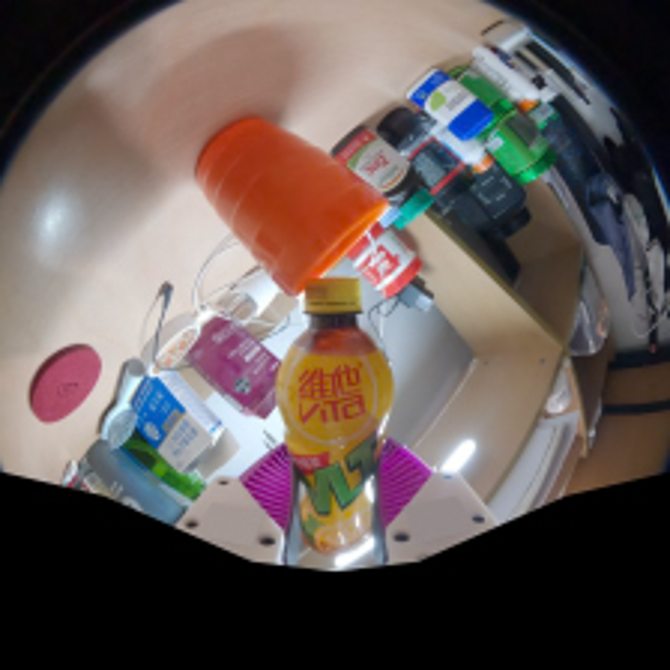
I need the actual distance from the surface at x=372, y=112 to the surface at x=477, y=414, not the on-screen one. Answer in metres. Round it. Answer: distance from the surface at x=372, y=112 to the surface at x=477, y=414 is roughly 0.51 metres
So how far away from us is the surface at x=166, y=258 in this picture in metres? Round it. Answer: The surface at x=166, y=258 appears at a camera distance of 0.17 metres.
The surface at x=177, y=157 from the surface at x=426, y=375, distance in metres? Round it. Answer: A string stretched from the surface at x=177, y=157 to the surface at x=426, y=375 would measure 0.70 metres.
